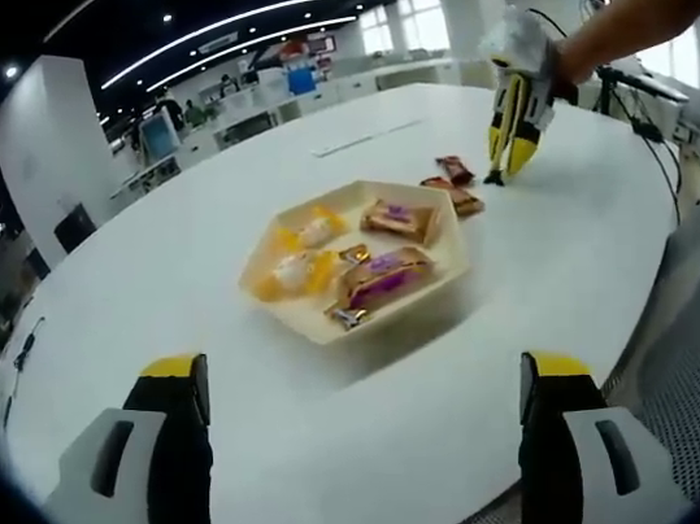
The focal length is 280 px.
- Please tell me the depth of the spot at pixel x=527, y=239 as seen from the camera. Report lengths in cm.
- roughly 23.1 cm
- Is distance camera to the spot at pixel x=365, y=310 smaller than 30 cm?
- yep
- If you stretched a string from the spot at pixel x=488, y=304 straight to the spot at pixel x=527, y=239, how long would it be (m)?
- roughly 0.093 m
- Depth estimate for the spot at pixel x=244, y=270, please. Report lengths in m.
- roughly 0.249 m
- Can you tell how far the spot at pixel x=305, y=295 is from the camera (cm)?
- roughly 24.2 cm
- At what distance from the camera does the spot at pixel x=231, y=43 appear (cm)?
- roughly 408.1 cm
